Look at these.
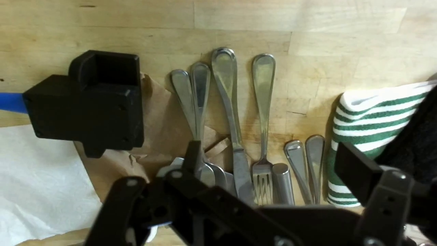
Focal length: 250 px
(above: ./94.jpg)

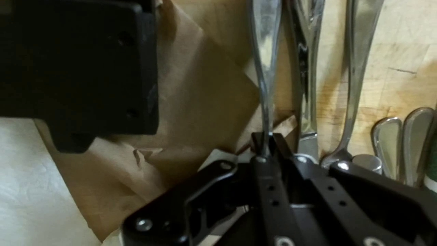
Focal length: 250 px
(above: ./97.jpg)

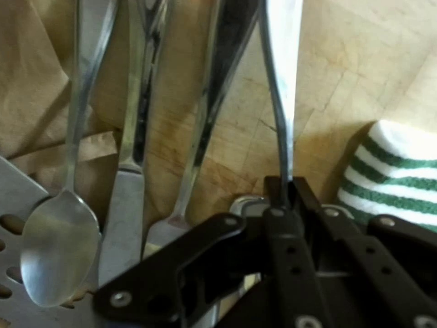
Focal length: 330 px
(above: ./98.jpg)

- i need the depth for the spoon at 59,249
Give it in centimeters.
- 17.4 cm, roughly.
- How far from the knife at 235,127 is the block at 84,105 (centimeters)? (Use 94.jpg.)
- roughly 14.8 cm
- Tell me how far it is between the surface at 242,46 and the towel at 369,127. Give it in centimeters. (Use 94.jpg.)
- 16.6 cm
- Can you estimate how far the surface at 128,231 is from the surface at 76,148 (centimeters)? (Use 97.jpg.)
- Roughly 6.9 cm.
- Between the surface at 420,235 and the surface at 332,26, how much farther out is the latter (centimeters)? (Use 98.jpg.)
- By about 4.7 cm.
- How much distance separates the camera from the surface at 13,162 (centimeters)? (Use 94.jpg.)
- Maybe 28.5 cm.
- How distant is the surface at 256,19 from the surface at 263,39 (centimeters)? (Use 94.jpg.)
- Best guess: 1.9 cm.
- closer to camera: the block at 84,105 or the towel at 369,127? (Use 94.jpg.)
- The block is nearer.
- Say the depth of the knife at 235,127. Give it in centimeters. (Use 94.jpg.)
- That's 27.8 cm.
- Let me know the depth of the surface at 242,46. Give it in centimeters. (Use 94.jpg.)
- It's roughly 23.8 cm from the lens.
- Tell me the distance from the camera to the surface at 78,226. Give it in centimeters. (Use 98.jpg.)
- It's roughly 17.4 cm from the lens.
